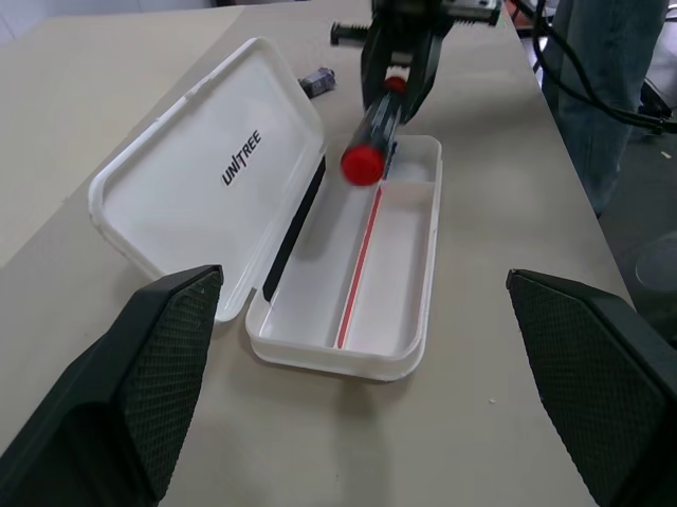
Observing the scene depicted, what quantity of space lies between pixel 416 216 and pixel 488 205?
0.158 feet

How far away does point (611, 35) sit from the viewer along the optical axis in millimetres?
928

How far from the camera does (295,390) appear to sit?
189 millimetres

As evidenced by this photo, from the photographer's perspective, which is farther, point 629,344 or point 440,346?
point 440,346

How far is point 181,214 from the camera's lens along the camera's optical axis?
7.45 inches

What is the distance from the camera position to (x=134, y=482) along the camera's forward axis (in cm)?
6.4

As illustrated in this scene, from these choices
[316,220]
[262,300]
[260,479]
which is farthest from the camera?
[316,220]

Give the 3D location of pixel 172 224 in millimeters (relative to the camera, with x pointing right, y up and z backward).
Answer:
(-73, 14, -185)

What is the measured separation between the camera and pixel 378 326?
21.1cm

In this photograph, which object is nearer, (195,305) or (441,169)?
(195,305)

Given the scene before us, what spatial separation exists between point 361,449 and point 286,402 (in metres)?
0.04

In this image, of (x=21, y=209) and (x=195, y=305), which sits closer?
(x=195, y=305)

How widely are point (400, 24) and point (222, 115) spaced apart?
0.12 metres

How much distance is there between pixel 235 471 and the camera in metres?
0.16

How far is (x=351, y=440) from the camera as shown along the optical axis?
0.17 metres

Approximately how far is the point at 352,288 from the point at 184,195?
98 millimetres

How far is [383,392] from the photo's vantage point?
18.5 cm

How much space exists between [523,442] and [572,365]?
4.08 inches

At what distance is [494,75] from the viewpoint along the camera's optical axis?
1.360ft

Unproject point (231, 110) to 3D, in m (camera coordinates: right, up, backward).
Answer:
(-0.058, 0.080, -0.229)

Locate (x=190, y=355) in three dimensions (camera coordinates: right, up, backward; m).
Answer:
(-0.029, -0.020, -0.082)

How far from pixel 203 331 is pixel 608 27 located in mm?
1172

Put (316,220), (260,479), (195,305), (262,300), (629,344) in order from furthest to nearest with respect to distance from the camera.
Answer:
(316,220)
(262,300)
(260,479)
(195,305)
(629,344)
